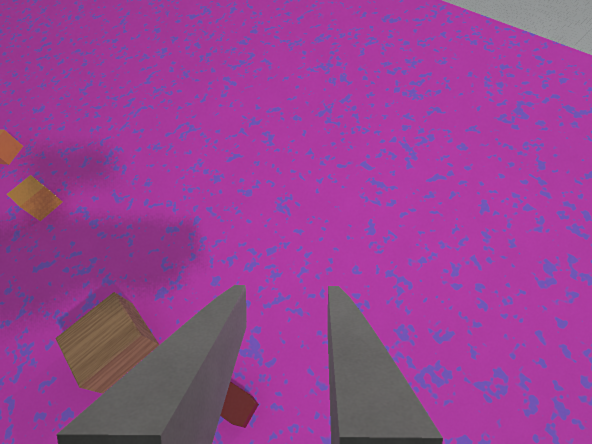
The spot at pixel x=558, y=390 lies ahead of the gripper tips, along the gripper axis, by 7.6 centimetres.
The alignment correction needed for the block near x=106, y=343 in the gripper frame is 12.6 centimetres left and 8.0 centimetres down.
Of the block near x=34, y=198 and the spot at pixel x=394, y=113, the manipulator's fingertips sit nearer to the spot at pixel x=394, y=113.
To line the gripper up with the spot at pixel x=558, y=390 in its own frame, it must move 9.0 centimetres down.
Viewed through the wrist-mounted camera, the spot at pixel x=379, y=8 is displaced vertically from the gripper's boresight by 18.1 centimetres up.
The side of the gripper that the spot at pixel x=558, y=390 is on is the right.
